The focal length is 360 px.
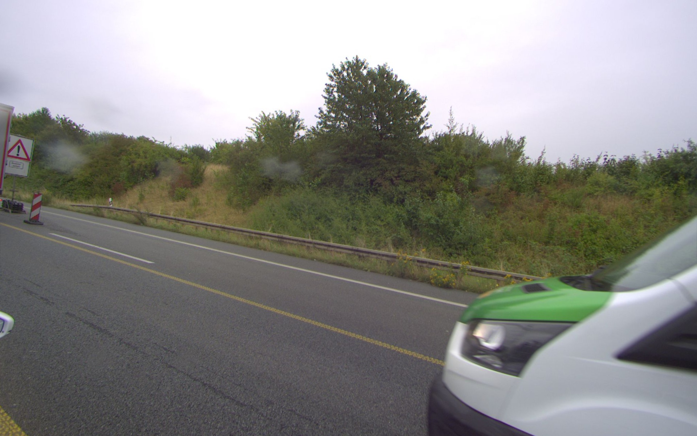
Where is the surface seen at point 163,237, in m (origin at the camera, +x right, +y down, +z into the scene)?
(-8.22, 0.40, 15.81)

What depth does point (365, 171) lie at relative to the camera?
21902mm

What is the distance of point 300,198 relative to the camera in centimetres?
2265

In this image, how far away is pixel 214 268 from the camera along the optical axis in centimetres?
923

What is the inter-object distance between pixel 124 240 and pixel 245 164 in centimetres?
1721

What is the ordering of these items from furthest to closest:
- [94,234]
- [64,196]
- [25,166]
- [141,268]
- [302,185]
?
[64,196], [302,185], [25,166], [94,234], [141,268]

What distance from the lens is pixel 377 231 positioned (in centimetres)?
1890

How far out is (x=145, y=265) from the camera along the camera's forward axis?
8328 millimetres

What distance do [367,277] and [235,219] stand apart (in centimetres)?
1533

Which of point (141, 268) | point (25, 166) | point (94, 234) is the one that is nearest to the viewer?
point (141, 268)

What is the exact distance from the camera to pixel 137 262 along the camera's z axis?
867 cm

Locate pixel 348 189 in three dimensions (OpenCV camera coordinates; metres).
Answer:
(-0.11, -2.24, 21.88)

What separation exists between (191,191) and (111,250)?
21.9 m

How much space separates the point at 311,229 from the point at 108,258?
11.1m

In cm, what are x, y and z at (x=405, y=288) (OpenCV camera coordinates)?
(157, 165, 1008)

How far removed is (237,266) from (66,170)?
131 feet

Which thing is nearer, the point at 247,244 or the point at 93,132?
the point at 247,244

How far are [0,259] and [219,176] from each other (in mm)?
26085

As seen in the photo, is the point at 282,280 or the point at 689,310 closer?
the point at 689,310

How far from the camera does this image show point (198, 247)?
13505 millimetres

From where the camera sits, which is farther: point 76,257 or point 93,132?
point 93,132

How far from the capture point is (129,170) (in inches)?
1386

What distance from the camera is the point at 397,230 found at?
1845 centimetres
